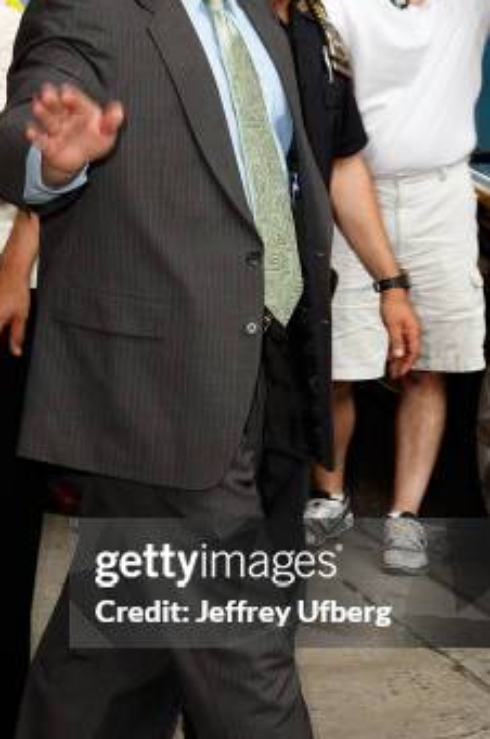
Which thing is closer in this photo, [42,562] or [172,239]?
[172,239]

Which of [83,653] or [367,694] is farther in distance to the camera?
[367,694]

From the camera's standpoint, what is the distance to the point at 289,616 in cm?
470

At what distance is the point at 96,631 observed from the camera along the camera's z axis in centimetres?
448

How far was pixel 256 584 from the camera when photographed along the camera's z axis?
14.7 feet

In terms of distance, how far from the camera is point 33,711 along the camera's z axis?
4556 mm

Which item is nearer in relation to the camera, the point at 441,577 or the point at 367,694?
the point at 367,694

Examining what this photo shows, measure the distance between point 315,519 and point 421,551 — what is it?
1.19 ft

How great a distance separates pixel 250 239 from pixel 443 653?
2552mm

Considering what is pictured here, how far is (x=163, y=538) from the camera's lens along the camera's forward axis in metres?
4.44

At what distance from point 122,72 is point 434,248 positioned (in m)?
3.40

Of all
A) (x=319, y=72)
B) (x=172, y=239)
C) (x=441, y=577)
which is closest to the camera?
(x=172, y=239)

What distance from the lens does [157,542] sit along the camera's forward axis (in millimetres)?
4452

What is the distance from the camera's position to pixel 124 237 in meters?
4.36

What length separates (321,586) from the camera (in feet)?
25.0

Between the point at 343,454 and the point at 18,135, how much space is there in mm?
3766

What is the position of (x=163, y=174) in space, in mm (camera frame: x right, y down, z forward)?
(-131, -314, 4345)

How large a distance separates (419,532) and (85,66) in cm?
357

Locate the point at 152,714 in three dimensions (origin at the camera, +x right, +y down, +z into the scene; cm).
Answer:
(-16, 59, 461)

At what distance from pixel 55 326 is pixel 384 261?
5.53 ft

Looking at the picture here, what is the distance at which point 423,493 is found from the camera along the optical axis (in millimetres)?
7904

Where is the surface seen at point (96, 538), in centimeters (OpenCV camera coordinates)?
(-25, 28, 451)

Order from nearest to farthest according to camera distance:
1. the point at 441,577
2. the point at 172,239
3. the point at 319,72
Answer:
the point at 172,239
the point at 319,72
the point at 441,577
